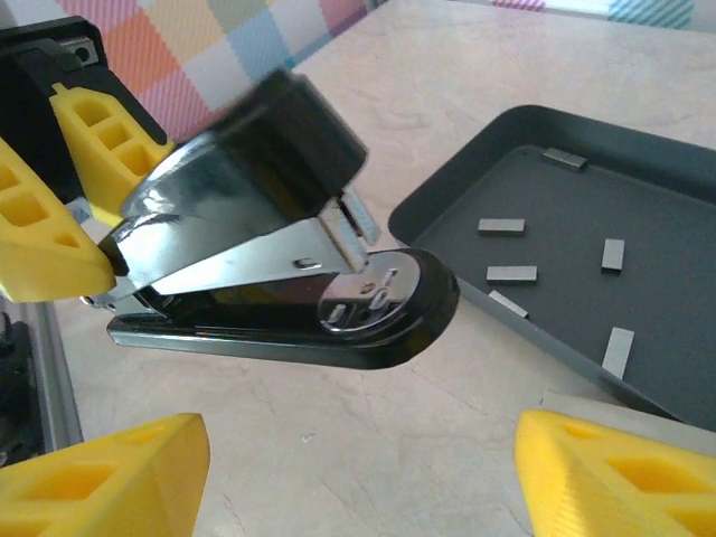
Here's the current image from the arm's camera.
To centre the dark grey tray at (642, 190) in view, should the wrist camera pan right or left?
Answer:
right
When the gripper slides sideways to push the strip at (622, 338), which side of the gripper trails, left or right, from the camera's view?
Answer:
left
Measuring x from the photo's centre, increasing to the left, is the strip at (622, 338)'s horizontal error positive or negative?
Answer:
negative
